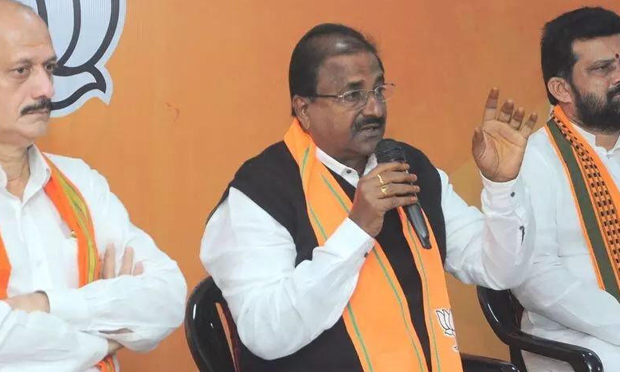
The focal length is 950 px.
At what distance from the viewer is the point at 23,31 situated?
262 centimetres

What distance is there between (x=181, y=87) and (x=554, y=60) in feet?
5.03

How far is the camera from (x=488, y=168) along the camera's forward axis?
2866mm

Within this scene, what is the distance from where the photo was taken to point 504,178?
2866 mm

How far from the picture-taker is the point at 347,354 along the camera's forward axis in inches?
109

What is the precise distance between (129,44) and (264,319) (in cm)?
126

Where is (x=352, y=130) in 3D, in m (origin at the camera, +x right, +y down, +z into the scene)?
(0.13, -0.17, 2.90)

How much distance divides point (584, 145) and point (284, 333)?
1.67m

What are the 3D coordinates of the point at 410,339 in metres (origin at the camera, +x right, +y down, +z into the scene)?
(0.30, 0.45, 2.80)

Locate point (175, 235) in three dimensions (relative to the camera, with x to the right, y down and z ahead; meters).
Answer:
(-0.50, 0.18, 3.51)

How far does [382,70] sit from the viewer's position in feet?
9.81

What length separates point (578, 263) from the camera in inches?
136

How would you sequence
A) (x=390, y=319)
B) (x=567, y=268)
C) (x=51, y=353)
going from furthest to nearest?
(x=567, y=268), (x=390, y=319), (x=51, y=353)

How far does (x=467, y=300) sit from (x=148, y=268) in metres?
2.00

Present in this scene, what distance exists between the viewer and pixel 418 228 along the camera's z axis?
2.64 metres

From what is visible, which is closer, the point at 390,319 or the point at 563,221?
the point at 390,319

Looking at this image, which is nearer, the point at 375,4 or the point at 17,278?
the point at 17,278

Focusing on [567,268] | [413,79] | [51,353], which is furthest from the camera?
[413,79]

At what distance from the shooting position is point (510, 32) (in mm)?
4397

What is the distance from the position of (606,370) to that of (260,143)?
4.94ft

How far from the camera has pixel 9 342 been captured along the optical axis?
2273mm

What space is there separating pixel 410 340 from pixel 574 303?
2.57ft

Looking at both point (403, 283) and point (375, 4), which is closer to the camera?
point (403, 283)
